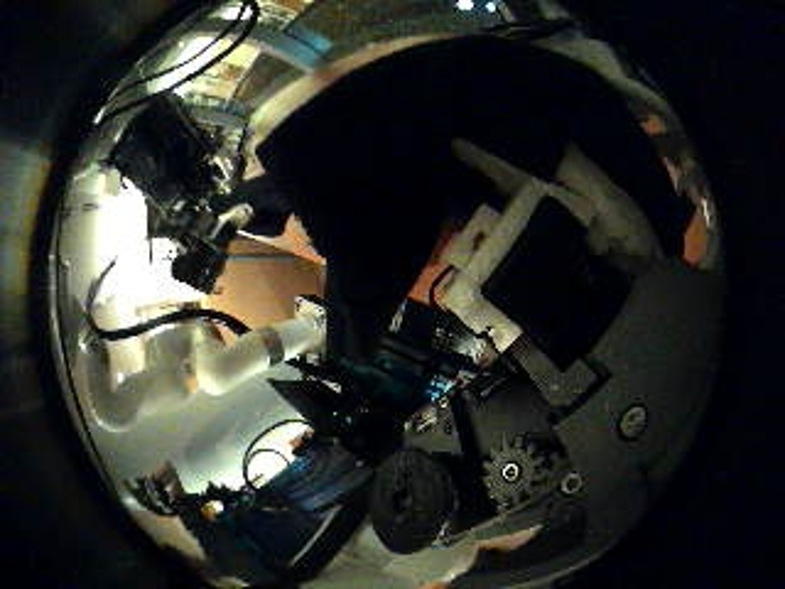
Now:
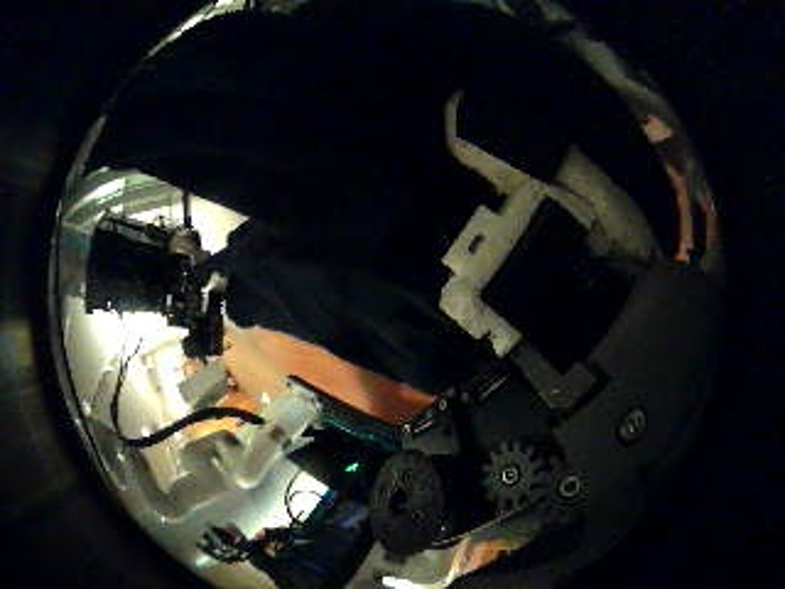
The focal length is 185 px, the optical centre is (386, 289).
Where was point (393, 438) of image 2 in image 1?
[402, 365]
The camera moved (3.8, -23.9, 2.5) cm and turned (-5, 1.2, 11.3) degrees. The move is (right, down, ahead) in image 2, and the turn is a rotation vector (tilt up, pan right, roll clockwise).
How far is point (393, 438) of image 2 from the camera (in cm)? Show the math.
In image 1: (402, 365)
Lens distortion: too large to triangulate
Estimated depth ≈ 37.5 cm
